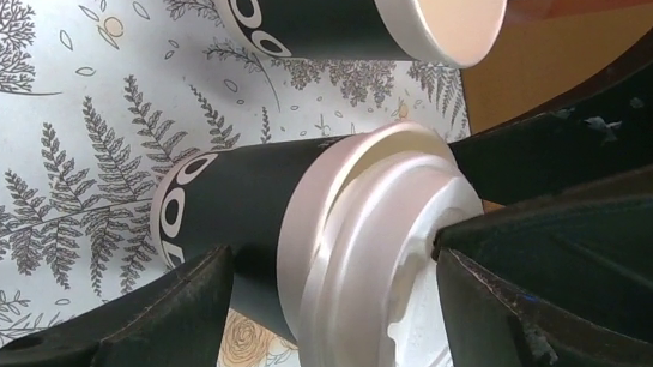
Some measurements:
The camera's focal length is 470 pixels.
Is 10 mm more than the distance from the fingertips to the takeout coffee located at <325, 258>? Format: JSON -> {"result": false}
